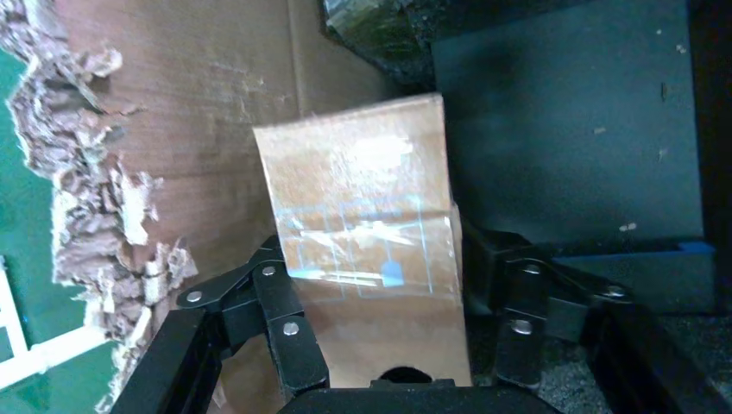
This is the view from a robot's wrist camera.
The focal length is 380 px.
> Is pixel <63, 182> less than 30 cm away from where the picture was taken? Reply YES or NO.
YES
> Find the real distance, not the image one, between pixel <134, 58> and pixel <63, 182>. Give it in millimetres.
roughly 60 mm
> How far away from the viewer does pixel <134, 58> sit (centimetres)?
roughly 15.5 cm
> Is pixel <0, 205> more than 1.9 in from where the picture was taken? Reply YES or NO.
YES
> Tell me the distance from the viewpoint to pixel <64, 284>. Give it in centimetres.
roughly 12.9 cm
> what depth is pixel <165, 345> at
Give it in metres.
roughly 0.090 m
